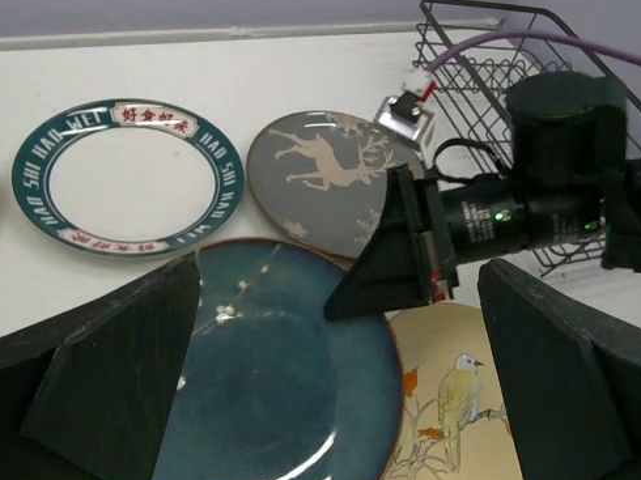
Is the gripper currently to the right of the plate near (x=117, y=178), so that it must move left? yes
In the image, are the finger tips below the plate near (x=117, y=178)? yes
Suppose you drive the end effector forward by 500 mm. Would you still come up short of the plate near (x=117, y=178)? no
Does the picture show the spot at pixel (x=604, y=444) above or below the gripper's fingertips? below
